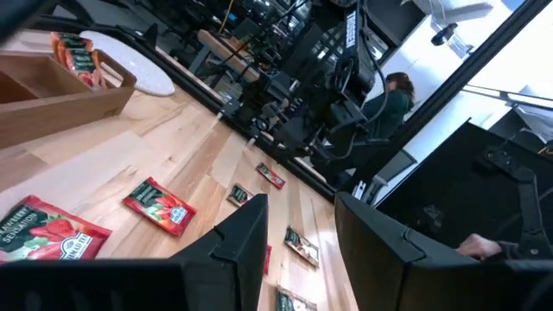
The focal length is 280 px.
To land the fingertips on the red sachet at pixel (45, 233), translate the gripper 0.20 m to the left, 0.08 m down and 0.09 m forward.
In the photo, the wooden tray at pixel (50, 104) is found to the left of the gripper.
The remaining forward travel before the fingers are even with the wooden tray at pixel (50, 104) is 0.18 m.
